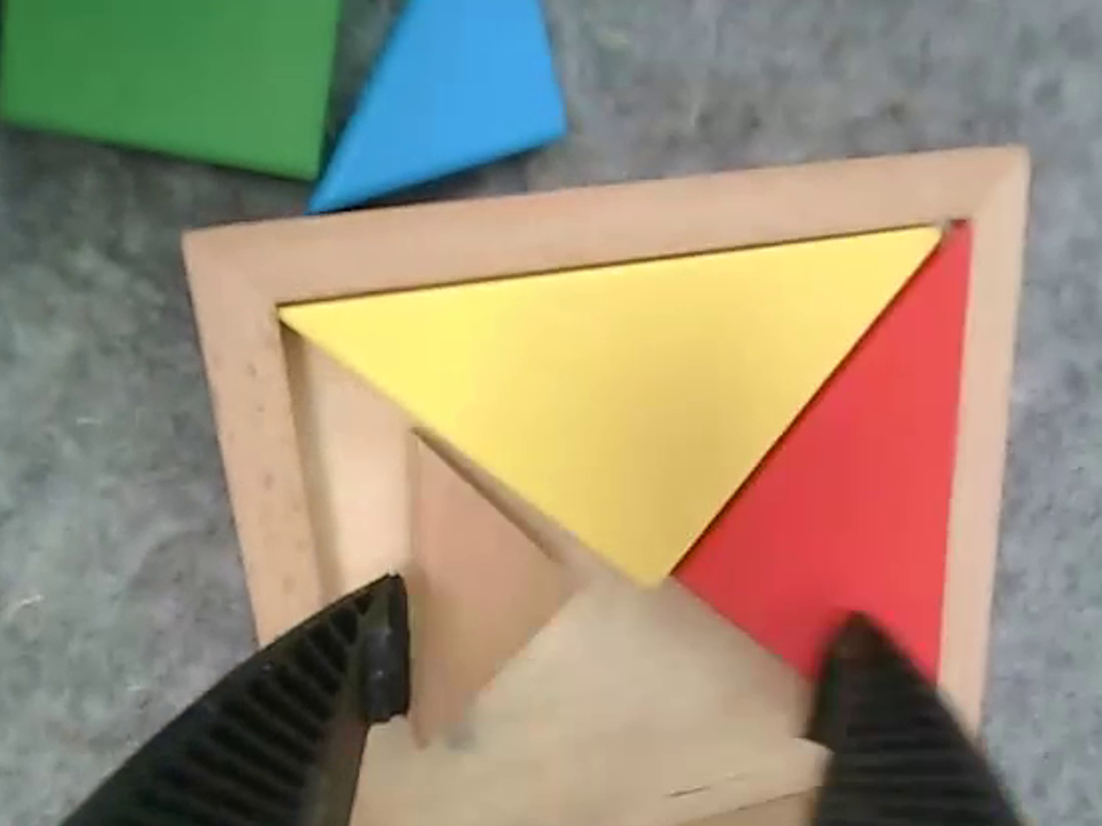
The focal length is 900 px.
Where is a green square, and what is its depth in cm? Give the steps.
Pixel: (194, 72)
Endpoints: (1, 67), (328, 84)
Apparent size = √((328 − 1)² + (84 − 67)²) = 327 px
Real size ≈ 3.6 cm
Distance from the camera = focal length × real size ÷ apparent size = 900 × 3.6 ÷ 327 = 9.9 cm
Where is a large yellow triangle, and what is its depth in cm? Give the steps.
Pixel: (619, 392)
Endpoints: (609, 267), (648, 584)
Apparent size = √((648 − 609)² + (584 − 267)²) = 319 px
Real size ≈ 5.0 cm
Distance from the camera = focal length × real size ÷ apparent size = 900 × 5.0 ÷ 319 = 14.1 cm
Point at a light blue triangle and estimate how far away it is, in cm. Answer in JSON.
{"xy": [460, 96], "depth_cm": 11.5}
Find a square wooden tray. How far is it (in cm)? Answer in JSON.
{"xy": [314, 445], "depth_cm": 12.7}
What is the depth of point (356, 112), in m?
0.114
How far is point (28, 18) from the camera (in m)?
0.098
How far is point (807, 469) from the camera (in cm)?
14.1
